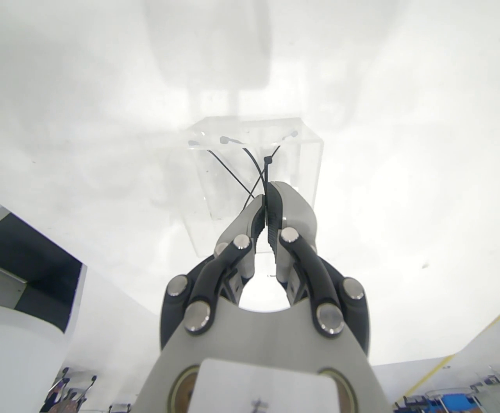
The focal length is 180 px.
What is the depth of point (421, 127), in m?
0.136
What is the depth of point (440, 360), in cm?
237.9
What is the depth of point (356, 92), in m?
0.120
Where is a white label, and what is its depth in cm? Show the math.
Pixel: (226, 386)
Edges: (195, 385), (336, 385)
Apparent size = 336 - 195 = 141 px
Physical size ≈ 3.5 cm
Depth = focal length × physical size / apparent size = 180 × 3.5 / 141 = 4.5 cm
